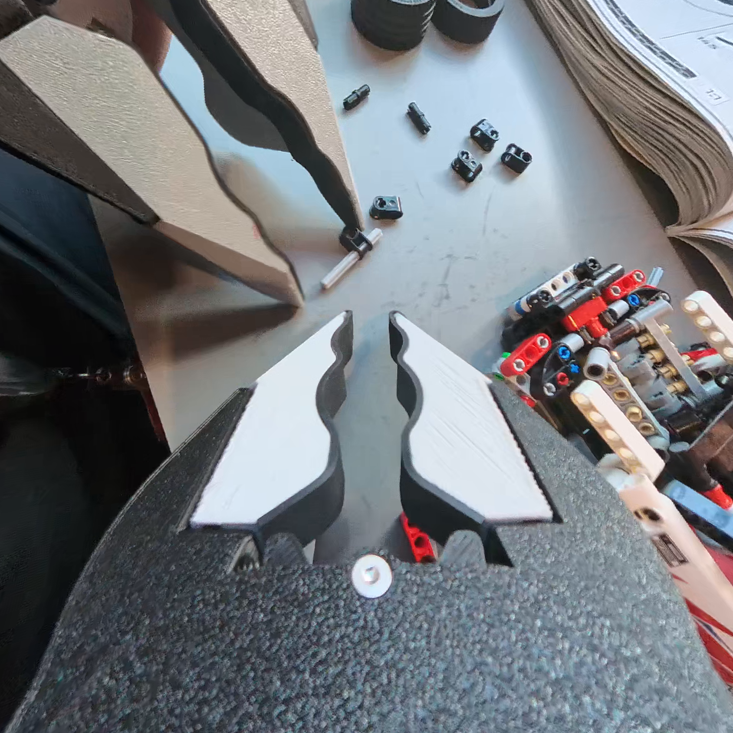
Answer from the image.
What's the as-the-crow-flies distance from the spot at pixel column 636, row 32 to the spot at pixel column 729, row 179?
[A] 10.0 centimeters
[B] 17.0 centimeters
A
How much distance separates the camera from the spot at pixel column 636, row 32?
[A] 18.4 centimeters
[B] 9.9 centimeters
A
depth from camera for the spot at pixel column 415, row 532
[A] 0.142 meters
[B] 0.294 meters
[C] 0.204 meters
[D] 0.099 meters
A
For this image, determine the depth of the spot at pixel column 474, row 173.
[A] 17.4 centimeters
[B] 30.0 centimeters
A
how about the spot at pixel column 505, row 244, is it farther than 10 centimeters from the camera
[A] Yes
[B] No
A
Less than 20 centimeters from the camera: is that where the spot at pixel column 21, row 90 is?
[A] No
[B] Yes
B
